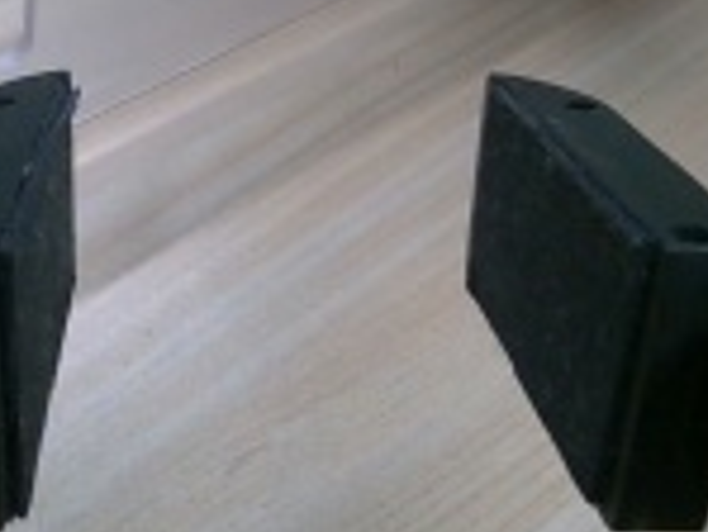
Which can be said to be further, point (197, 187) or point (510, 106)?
point (197, 187)

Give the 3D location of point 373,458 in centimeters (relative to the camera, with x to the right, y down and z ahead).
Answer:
(0.2, 3.0, 17.0)

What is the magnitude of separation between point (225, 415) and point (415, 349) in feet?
0.12

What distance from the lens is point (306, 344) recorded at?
0.583ft

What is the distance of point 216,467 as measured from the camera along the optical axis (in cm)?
16.3

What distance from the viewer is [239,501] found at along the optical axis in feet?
0.53

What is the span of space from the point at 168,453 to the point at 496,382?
57 mm

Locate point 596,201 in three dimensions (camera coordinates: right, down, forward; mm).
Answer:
(20, -6, 89)

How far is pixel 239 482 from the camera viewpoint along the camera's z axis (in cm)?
16.3

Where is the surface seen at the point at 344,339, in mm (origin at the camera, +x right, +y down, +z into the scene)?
(-2, 12, 180)

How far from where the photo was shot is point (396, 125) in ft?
0.68

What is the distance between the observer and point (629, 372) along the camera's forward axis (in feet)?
0.28

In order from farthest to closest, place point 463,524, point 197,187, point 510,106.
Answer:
point 197,187
point 463,524
point 510,106

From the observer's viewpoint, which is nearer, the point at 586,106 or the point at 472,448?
the point at 586,106

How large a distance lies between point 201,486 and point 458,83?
10.0 cm

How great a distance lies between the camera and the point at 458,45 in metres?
0.22

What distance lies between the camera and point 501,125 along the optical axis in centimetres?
10.9

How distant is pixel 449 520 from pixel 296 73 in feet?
0.30

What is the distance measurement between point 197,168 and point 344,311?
3.9 cm

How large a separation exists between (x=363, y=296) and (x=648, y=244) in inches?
4.14

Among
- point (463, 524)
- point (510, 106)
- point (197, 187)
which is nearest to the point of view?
point (510, 106)

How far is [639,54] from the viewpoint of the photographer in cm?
23.0
